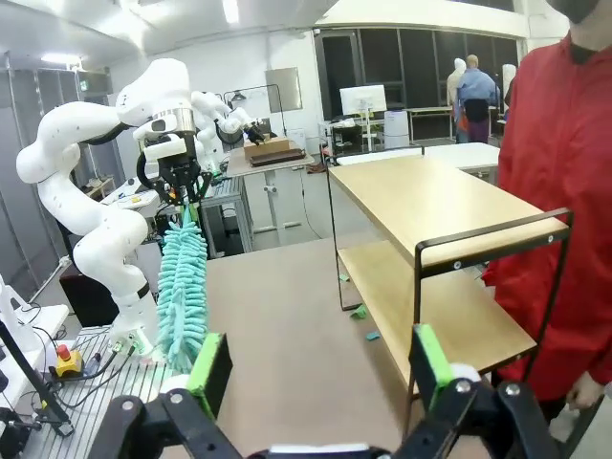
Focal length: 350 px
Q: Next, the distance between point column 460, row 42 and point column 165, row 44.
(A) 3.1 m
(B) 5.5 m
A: (B)
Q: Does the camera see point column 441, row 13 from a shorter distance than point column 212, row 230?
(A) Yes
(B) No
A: (B)
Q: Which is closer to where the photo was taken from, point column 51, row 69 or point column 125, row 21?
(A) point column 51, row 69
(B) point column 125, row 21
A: (B)
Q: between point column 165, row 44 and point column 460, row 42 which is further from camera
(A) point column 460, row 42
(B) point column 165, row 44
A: (A)
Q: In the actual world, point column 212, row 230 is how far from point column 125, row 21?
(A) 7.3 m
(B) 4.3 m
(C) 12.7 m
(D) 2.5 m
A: (D)
